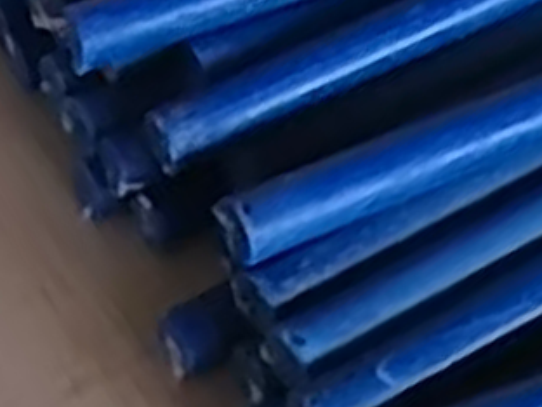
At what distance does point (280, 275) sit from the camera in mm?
401

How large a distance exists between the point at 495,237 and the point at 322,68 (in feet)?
0.274

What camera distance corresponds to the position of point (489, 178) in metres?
0.433

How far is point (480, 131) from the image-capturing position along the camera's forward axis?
42.3 cm

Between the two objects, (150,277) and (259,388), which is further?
(150,277)

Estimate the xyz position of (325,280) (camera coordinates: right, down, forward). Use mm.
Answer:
(17, 25, 405)

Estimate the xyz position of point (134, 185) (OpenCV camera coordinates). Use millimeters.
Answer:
(-47, -6, 434)

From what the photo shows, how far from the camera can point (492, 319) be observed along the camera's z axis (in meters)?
0.397

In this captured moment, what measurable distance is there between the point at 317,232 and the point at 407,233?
0.113 ft

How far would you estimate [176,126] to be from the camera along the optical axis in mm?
416

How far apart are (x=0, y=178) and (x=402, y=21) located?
0.161 metres

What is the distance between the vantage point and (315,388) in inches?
14.68

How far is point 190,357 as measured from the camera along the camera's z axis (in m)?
0.411

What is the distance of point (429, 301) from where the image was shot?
15.72 inches

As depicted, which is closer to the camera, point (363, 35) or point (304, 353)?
point (304, 353)

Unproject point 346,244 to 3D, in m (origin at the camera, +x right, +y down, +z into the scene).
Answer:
(0.025, 0.013, 0.412)

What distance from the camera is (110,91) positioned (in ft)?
1.468

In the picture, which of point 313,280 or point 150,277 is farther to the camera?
point 150,277

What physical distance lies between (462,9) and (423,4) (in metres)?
0.015

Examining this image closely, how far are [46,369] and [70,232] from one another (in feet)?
0.203

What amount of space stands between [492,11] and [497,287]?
0.114 m
